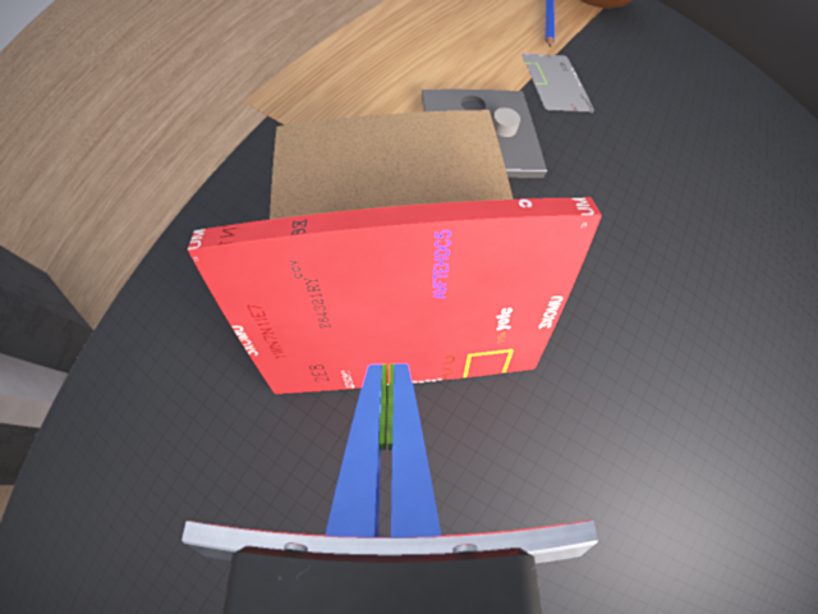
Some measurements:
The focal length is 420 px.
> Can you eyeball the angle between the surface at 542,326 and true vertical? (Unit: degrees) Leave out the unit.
19
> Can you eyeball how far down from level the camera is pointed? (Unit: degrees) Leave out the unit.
73
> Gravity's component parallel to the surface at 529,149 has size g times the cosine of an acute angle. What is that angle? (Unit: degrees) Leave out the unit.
90
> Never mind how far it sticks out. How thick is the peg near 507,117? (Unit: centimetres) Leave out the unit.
2.2
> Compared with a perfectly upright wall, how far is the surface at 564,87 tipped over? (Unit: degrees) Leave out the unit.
90
